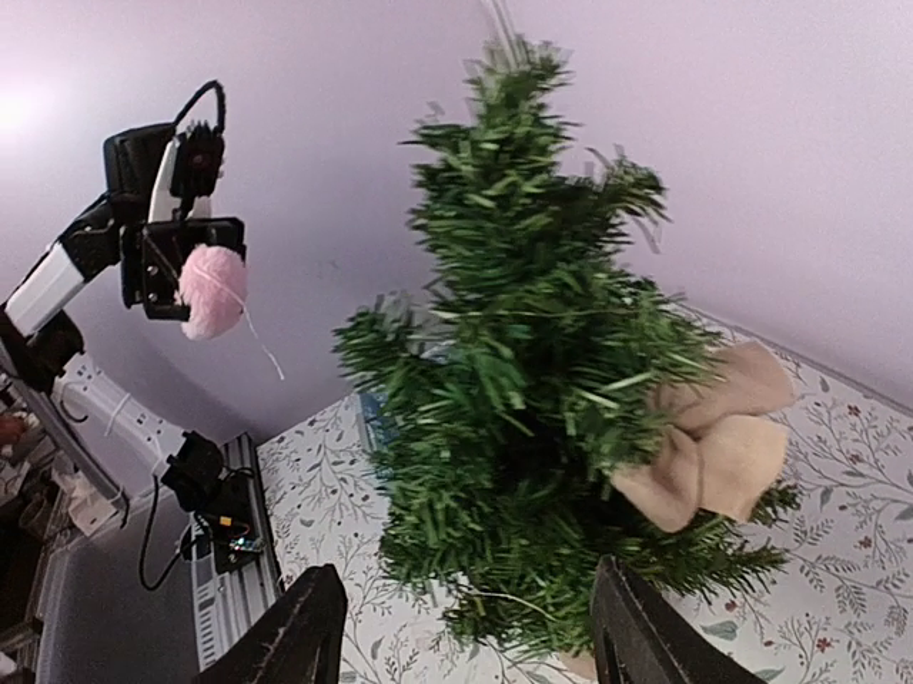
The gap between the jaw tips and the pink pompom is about 9.9 inches.
